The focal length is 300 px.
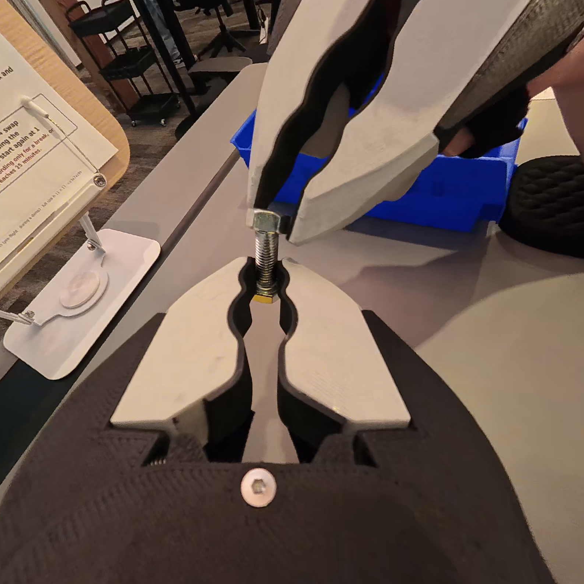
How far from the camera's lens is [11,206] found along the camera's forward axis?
0.842 feet

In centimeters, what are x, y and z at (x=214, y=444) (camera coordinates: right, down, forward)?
(-7.4, 14.0, 27.5)

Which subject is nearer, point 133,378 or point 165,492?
point 165,492

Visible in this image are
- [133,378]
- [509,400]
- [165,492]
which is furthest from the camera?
[509,400]

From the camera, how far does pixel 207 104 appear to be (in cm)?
118.7

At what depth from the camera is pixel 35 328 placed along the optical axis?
39.3 cm

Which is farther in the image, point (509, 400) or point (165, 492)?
point (509, 400)

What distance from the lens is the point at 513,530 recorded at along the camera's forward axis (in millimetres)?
53

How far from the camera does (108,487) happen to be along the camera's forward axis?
4.9cm

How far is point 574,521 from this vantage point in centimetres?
21.5

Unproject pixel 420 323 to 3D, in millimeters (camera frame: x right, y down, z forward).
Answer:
(121, 29, 299)

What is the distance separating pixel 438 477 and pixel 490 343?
0.26 meters

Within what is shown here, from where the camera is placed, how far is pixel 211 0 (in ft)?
6.75

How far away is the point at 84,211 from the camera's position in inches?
11.88

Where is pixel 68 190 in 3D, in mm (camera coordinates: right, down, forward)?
(-234, -107, 286)

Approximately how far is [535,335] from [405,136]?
0.27 meters

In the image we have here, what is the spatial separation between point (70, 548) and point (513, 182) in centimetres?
42.8

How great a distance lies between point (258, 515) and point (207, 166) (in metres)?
0.56

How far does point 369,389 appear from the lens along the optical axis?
0.241 feet

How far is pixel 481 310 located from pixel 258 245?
0.26 m

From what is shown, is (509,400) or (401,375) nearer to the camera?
(401,375)

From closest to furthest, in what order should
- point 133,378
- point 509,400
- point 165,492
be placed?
point 165,492 → point 133,378 → point 509,400

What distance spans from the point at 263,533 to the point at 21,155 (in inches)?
14.77
